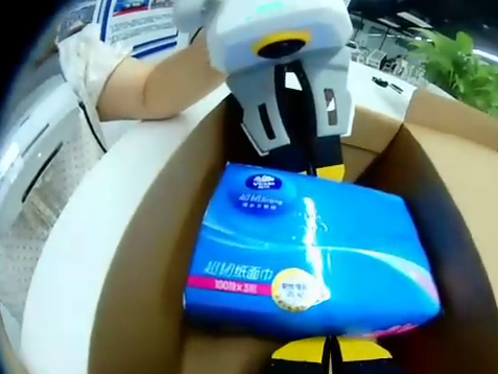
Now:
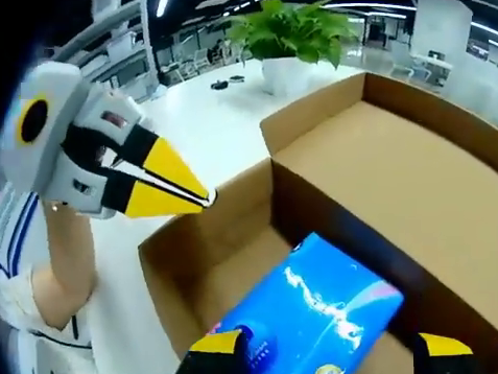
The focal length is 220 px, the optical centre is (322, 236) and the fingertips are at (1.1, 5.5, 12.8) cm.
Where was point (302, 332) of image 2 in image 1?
[326, 227]
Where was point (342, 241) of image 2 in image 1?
[418, 215]
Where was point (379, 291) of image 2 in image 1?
[422, 280]
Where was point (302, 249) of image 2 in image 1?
[380, 192]
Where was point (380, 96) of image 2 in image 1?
out of view
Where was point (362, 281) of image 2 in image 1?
[412, 254]
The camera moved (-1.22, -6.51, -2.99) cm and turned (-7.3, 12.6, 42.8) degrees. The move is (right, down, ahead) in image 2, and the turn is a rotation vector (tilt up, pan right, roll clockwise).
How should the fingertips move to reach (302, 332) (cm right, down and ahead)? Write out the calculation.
In image 1: (326, 227)
Lens distortion: small
Without the rotation = (326, 227) rotated by (7.3, -12.6, -42.8) degrees = (263, 218)
Shift in y = 218 - 332 = -114 px
Pixels from centre = 218 - 236 = -18 px
Depth = (focal length × move down - pixels from centre × move ahead) / shift = (220 × (-6.51) - (-18) × (-2.99)) / (-114) = (-1432.2 - 53.82) / (-114) = -1486.02 / (-114) = 13.0 cm
Right of the camera ≈ -1.3 cm
Down from the camera ≈ 6.1 cm
Offset = (right, down, depth) - fingertips = (-1.3, 6.1, 13.0) - (1.1, 5.5, 12.8) = (-2.4, 0.6, 0.2) cm
Would the fingertips close on that exact spot? maybe
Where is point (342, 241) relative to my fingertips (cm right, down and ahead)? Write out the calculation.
In image 1: (418, 215)
Lens distortion: small
Without the rotation = (418, 215) rotated by (7.3, -12.6, -42.8) degrees = (323, 148)
Shift in y = 148 - 241 = -93 px
Pixels from centre = 148 - 236 = -88 px
Depth = (focal length × move down - pixels from centre × move ahead) / shift = (220 × (-6.51) - (-88) × (-2.99)) / (-93) = (-1432.2 - 263.12) / (-93) = -1695.32 / (-93) = 18.2 cm
Right of the camera = (x - centre x) × depth / focal length = (342 - 322) × 18.2 / 220 = 1.7 cm
Down from the camera = (y - centre y) × depth / focal length = (241 - 236) × 18.2 / 220 = 0.4 cm
Offset = (right, down, depth) - fingertips = (1.7, 0.4, 18.2) - (1.1, 5.5, 12.8) = (0.6, -5.1, 5.4) cm
Would the fingertips close on that exact spot? no
